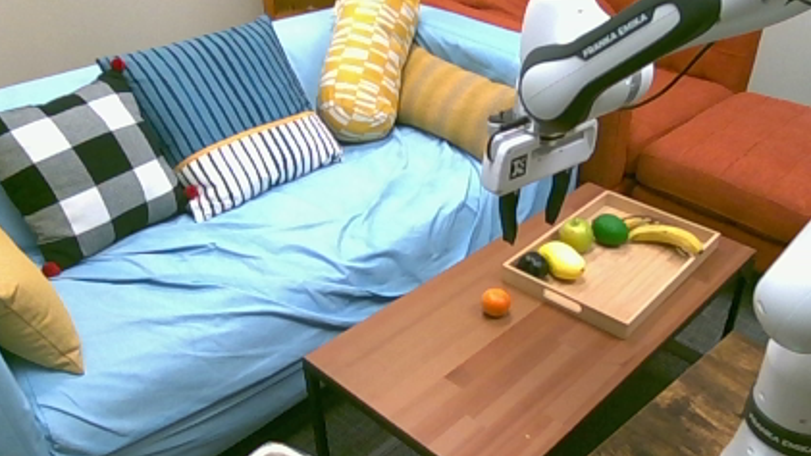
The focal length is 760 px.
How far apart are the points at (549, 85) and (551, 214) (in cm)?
33.2
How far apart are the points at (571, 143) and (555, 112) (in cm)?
22.5
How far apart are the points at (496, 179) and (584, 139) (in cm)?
17.3
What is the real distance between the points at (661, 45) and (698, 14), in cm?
4.6
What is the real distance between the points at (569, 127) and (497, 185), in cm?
16.5
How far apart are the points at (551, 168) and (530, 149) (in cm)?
6.2
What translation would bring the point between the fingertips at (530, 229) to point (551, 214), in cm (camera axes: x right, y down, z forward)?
3.3, -2.4, 1.2
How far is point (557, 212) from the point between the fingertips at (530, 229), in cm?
4.9
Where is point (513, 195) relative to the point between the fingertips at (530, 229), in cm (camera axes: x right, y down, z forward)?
-3.2, -4.3, -8.6
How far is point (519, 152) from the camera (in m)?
1.015
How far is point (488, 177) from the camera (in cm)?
101.7
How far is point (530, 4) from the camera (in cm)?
94.3
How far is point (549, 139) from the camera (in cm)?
102.6
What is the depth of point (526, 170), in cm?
103.8
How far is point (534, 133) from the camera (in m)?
1.018
